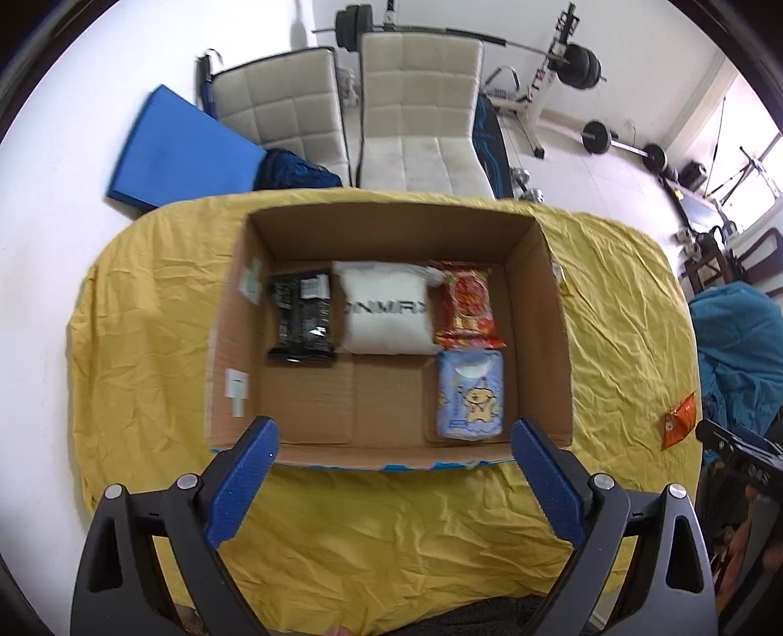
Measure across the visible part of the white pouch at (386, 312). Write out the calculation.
Real span ≈ 10.5 cm
Endpoints: (386, 353), (388, 262)
Apparent span = √((388 - 386)² + (353 - 262)²) = 91 px
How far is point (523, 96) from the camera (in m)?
1.482
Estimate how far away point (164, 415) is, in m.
0.307
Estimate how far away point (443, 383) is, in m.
0.316
